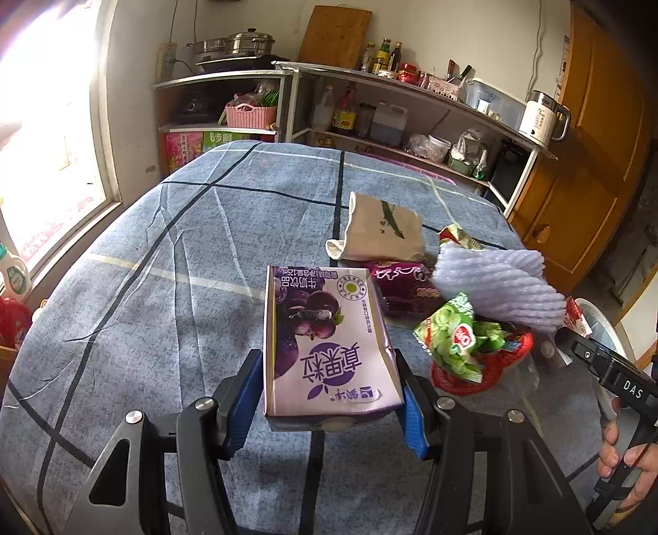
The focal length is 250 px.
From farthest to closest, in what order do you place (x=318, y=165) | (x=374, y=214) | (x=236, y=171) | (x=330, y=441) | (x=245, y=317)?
(x=318, y=165)
(x=236, y=171)
(x=374, y=214)
(x=245, y=317)
(x=330, y=441)

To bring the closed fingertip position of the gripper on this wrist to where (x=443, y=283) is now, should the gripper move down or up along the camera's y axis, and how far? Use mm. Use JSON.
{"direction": "up", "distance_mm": 38}

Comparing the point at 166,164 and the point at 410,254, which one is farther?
the point at 166,164

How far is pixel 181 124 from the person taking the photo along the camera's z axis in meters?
0.922

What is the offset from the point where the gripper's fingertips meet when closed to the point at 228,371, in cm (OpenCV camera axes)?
(-5.8, 1.5, 0.6)

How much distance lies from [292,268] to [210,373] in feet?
0.260

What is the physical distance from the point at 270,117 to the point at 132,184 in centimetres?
77.2

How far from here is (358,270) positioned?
0.414 feet

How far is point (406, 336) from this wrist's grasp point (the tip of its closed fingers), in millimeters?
74

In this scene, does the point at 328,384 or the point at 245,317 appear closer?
the point at 328,384

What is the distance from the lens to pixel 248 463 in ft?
0.324

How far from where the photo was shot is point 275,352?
0.090 m

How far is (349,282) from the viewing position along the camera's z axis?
0.120m

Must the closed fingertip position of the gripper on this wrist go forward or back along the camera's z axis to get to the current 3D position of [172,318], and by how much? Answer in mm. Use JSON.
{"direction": "forward", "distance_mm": 19}

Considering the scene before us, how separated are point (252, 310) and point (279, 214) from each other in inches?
4.93

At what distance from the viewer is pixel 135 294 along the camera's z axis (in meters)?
0.154

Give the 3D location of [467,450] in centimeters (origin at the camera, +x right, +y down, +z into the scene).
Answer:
(3.9, 4.5, 5.1)

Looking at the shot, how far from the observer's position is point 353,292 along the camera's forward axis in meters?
0.117

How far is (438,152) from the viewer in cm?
102.0

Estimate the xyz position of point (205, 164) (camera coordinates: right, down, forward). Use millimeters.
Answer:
(-191, -194, 331)

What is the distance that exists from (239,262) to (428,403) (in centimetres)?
17.1

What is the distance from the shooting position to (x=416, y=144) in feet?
3.387

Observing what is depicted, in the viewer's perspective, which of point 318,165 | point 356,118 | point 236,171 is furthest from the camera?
point 356,118

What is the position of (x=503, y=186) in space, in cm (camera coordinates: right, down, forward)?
(89.3, -51.0, 96.5)

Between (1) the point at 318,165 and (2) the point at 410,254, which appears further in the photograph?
(1) the point at 318,165

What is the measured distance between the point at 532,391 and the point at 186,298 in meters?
0.290

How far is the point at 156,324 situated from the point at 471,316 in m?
0.195
